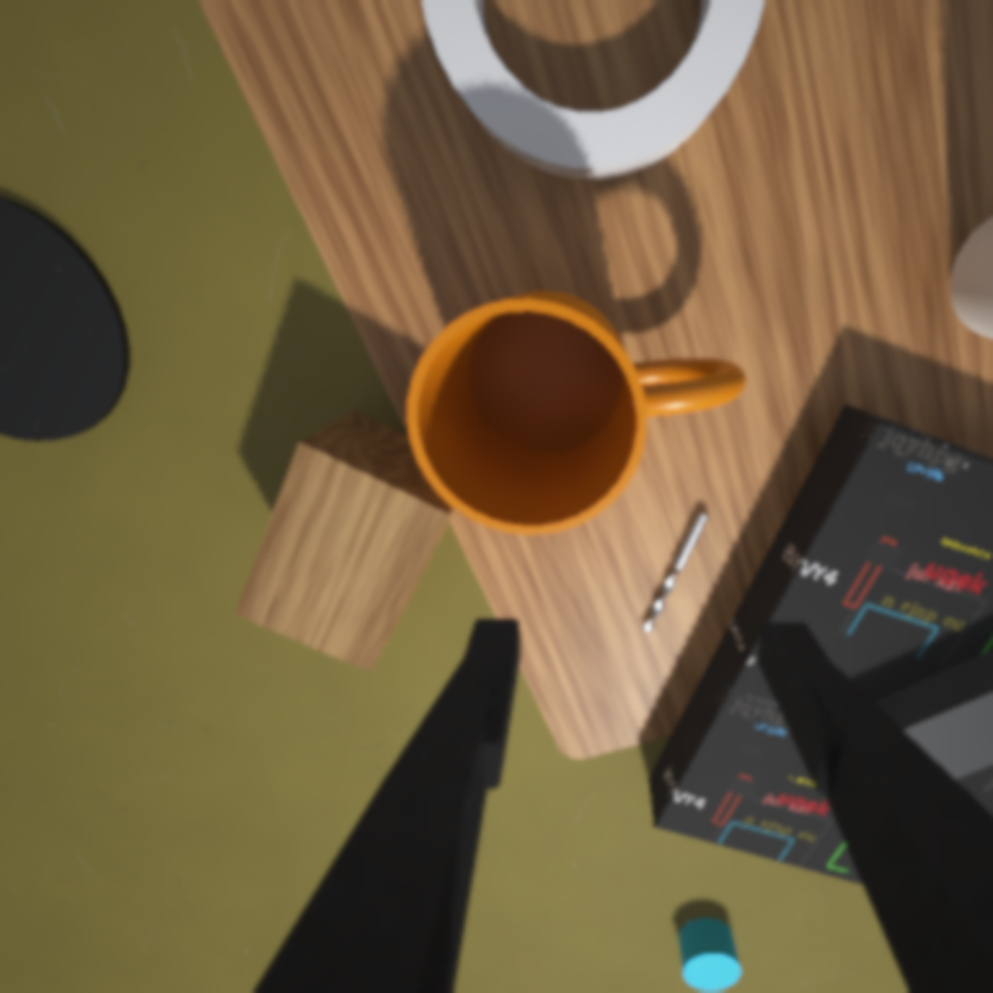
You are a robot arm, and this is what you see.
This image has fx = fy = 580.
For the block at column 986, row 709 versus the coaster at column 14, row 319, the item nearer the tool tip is the block.
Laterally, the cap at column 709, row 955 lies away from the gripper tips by 0.07 m right.
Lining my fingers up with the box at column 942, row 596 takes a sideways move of 0.14 m right.
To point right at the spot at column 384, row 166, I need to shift 0.08 m left and 0.09 m up.
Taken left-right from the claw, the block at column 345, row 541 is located 0.10 m left.
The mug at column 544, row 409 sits 0.17 m from the gripper's fingertips.
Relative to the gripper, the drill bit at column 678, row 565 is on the right.
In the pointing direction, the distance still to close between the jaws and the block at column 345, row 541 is 0.12 m.
